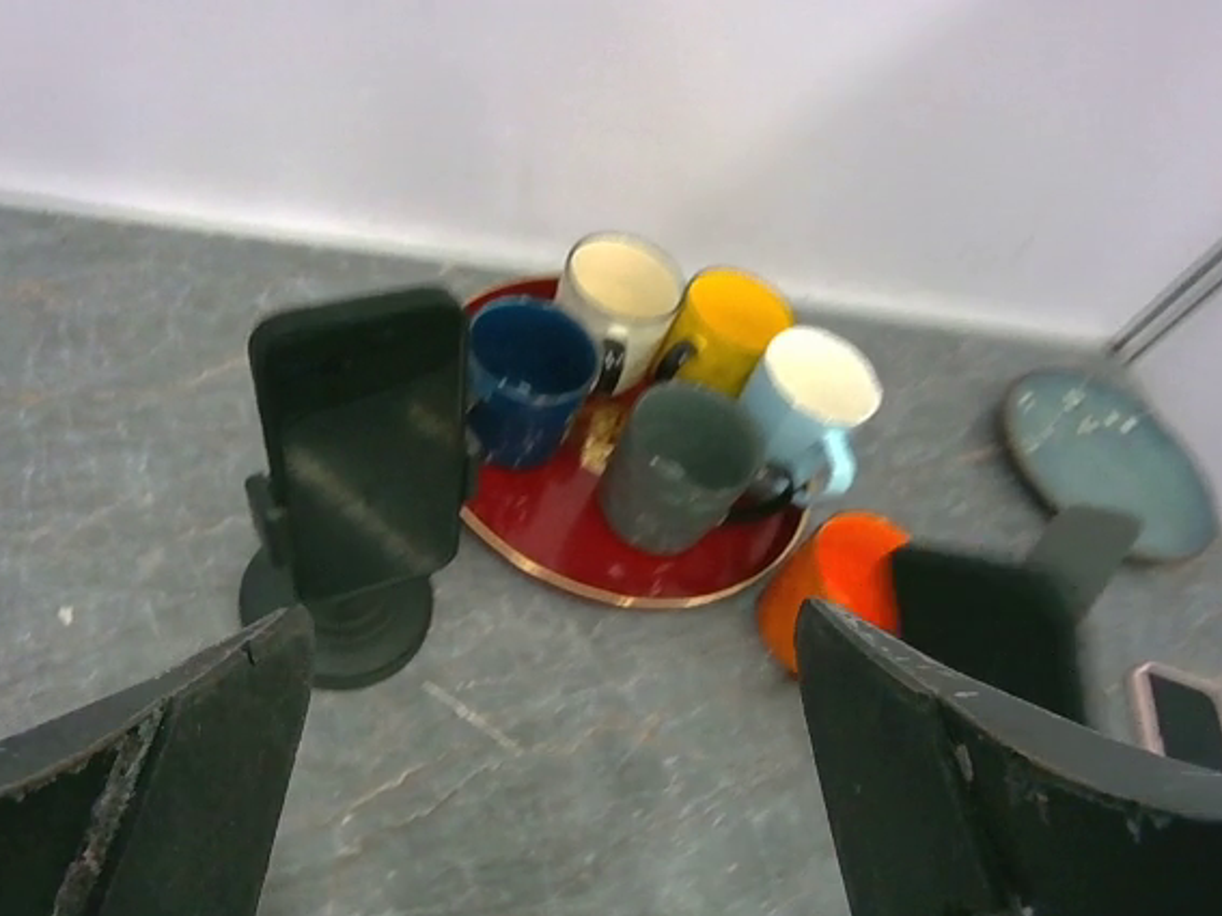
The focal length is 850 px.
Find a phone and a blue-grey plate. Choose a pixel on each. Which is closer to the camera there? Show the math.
Phone: pixel (358, 376), depth ≈ 29.2 cm
Blue-grey plate: pixel (1085, 440), depth ≈ 78.4 cm
Comparison: 29.2 < 78.4
Closer to the camera: phone
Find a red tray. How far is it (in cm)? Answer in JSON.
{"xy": [535, 516], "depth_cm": 57.5}
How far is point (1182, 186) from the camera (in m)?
0.765
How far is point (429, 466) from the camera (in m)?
0.343
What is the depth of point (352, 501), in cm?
33.7
